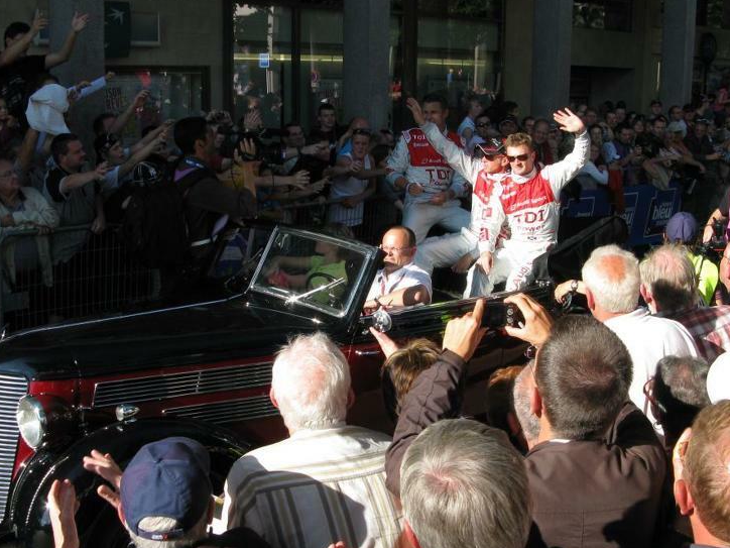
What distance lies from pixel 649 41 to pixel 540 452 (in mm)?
22433

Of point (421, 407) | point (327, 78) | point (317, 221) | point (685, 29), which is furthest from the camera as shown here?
point (685, 29)

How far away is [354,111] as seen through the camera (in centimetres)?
1341

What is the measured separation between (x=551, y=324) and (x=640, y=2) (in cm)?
2110

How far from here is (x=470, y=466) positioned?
251 centimetres

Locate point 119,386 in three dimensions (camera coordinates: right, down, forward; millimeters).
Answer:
(-1241, 566, 5228)

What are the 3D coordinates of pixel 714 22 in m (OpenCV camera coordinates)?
(9.12, -6.55, 27.01)

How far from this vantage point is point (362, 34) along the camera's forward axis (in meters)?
13.3

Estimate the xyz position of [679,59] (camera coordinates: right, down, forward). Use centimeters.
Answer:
(617, -421, 2030)

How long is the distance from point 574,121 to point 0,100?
4747 millimetres

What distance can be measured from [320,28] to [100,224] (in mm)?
9162

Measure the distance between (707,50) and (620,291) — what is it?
918 inches

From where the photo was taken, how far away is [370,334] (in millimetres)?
5833

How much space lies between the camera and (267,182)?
8635 millimetres

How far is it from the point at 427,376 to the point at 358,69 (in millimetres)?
10248

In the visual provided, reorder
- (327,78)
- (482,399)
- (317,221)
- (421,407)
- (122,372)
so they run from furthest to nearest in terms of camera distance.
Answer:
(327,78) → (317,221) → (482,399) → (122,372) → (421,407)

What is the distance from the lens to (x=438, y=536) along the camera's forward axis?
244cm

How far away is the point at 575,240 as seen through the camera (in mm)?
7967

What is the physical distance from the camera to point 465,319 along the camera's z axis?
3.77 metres

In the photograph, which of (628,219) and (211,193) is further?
(628,219)

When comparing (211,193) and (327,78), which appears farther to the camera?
(327,78)

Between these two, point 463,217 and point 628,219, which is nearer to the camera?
point 463,217

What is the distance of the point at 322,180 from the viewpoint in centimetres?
927
